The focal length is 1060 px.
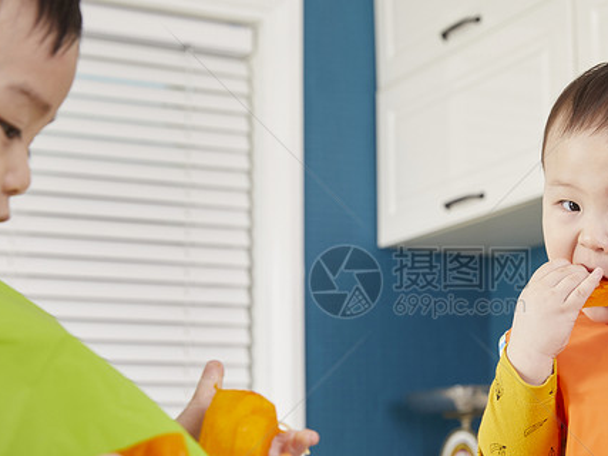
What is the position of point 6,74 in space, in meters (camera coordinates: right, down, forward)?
(-0.18, -0.09, 0.68)

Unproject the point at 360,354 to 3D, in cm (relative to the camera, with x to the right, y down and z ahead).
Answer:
(15, 33, 278)

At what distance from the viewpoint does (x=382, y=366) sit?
2795mm

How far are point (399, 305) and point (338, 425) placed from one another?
1672mm

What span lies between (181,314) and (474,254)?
156 cm

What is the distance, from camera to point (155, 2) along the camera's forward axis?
2757 millimetres

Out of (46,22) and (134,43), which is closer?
(46,22)

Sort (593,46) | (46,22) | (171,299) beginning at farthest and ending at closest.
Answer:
(171,299)
(593,46)
(46,22)

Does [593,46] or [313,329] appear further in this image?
[313,329]

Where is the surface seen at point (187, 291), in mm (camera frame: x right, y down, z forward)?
(-294, 162, 2749)

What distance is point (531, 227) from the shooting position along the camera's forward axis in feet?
7.97

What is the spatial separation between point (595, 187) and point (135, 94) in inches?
78.2

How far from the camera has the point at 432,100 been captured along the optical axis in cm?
260

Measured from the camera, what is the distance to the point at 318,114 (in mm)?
2868

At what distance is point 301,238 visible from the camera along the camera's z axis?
2769 millimetres

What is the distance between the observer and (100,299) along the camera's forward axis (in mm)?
2679

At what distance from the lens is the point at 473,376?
2.72 m

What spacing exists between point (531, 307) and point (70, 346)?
38cm

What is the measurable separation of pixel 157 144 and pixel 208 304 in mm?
424

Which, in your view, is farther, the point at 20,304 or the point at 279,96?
the point at 279,96

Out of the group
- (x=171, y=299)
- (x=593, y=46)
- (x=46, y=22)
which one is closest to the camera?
(x=46, y=22)

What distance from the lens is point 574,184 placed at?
0.92 meters

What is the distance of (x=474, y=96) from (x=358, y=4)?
2.22 feet
